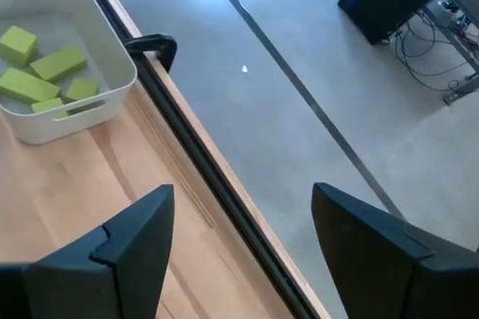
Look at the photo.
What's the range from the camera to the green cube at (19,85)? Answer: 0.360 m.
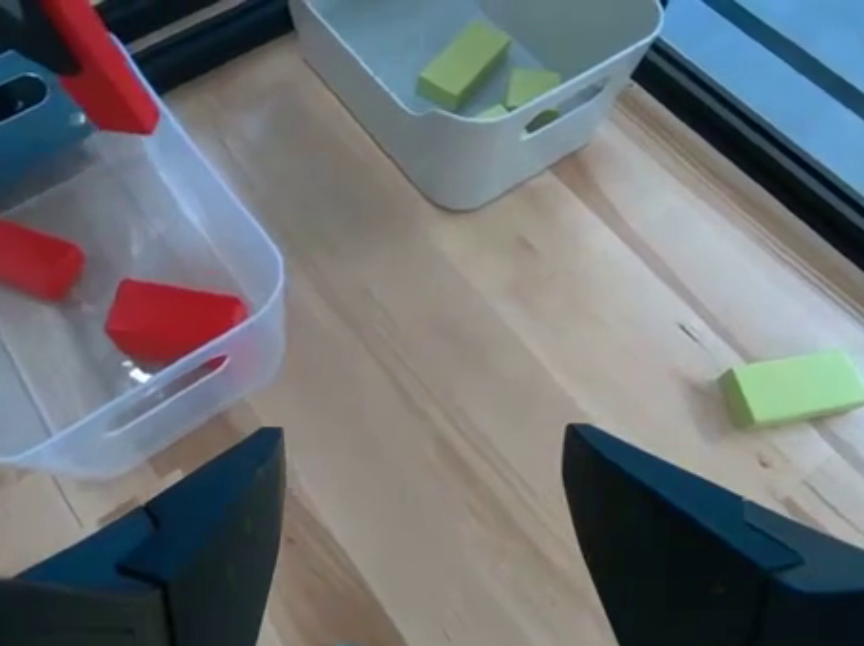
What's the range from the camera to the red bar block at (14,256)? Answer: 0.327 m.
